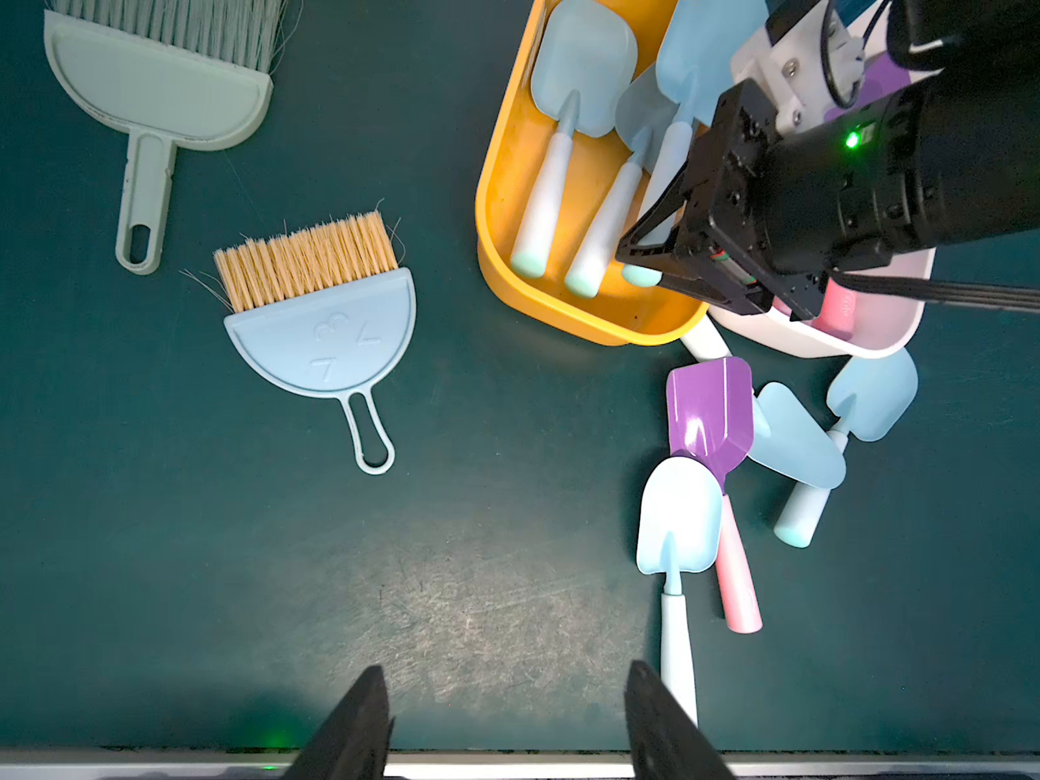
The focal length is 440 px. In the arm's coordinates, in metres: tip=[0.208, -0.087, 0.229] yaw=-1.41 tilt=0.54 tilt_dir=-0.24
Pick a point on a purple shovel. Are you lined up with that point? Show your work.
Purple shovel: pixel (710, 411)
Where the gripper would land: (436, 494)
Error right in the picture ≈ 0.210 m
Error up in the picture ≈ 0.055 m
Picture right, in the arm's axes = (cos(yaw), sin(yaw)) = (cos(-1.41), sin(-1.41)) = (0.160, -0.987)
Picture up, in the arm's axes = (-sin(yaw), cos(yaw)) = (0.987, 0.160)
Move = error right · picture right + error up · picture up = 0.210 · (0.160, -0.987) + 0.055 · (0.987, 0.160) = (0.088, -0.198) m
Goal = tip + move = (0.208, -0.087) + (0.088, -0.198) = (0.296, -0.285) m
Distance to move = √(0.088² + (-0.198)²) = 0.217 m
Lined up (within 0.02 m)? 0.217 ≥ 0.02, so no
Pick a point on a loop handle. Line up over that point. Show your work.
Loop handle: pixel (354, 413)
Where the gripper would land: (436, 494)
Error right in the picture ≈ -0.055 m
Error up in the picture ≈ 0.054 m
Picture right, in the arm's axes = (cos(yaw), sin(yaw)) = (cos(-1.41), sin(-1.41)) = (0.160, -0.987)
Picture up, in the arm's axes = (-sin(yaw), cos(yaw)) = (0.987, 0.160)
Move = error right · picture right + error up · picture up = -0.055 · (0.160, -0.987) + 0.054 · (0.987, 0.160) = (0.044, 0.063) m
Goal = tip + move = (0.208, -0.087) + (0.044, 0.063) = (0.252, -0.024) m
Distance to move = √(0.044² + 0.063²) = 0.077 m
Lined up before the move (within 0.02 m)? 0.077 ≥ 0.02, so no
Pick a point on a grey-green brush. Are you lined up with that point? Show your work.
Grey-green brush: pixel (159, 87)
Where the gripper would land: (436, 494)
Error right in the picture ≈ -0.167 m
Error up in the picture ≈ 0.238 m
Picture right, in the arm's axes = (cos(yaw), sin(yaw)) = (cos(-1.41), sin(-1.41)) = (0.160, -0.987)
Picture up, in the arm's axes = (-sin(yaw), cos(yaw)) = (0.987, 0.160)
Move = error right · picture right + error up · picture up = -0.167 · (0.160, -0.987) + 0.238 · (0.987, 0.160) = (0.208, 0.203) m
Goal = tip + move = (0.208, -0.087) + (0.208, 0.203) = (0.416, 0.116) m
Distance to move = √(0.208² + 0.203²) = 0.291 m
Lined up (within 0.02 m)? 0.291 ≥ 0.02, so no
